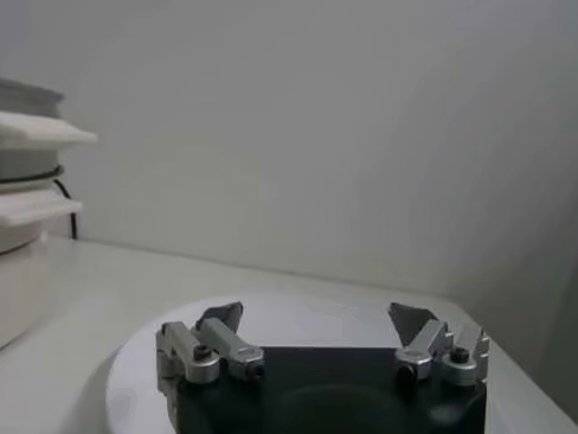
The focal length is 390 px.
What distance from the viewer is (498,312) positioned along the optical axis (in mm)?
634

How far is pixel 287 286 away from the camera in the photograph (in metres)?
0.59

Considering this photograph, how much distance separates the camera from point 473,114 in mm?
568

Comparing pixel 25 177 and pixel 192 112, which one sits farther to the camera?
pixel 192 112

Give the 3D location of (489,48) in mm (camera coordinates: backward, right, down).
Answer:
(-547, 289, -243)

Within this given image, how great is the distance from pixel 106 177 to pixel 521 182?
648 mm

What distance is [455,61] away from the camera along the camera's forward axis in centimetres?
55.4

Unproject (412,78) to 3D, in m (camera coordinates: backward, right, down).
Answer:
(-0.562, 0.181, -0.202)

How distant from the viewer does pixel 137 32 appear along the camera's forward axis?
1.883ft

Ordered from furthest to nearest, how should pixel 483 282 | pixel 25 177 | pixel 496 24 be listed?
1. pixel 483 282
2. pixel 496 24
3. pixel 25 177

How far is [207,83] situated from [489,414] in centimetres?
53.4

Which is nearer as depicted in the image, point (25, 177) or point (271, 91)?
point (25, 177)

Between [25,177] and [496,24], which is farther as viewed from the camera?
[496,24]

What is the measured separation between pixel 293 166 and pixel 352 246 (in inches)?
6.20

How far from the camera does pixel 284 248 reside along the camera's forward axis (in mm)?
626

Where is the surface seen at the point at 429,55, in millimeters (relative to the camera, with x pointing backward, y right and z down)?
(-554, 203, -234)

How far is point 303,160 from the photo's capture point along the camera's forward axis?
596 mm

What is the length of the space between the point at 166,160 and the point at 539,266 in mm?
619

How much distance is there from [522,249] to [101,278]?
630 millimetres

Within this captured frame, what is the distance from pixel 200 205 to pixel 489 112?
462 mm

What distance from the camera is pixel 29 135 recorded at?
0.877 feet

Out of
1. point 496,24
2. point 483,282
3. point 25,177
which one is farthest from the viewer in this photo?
point 483,282

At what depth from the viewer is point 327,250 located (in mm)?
624
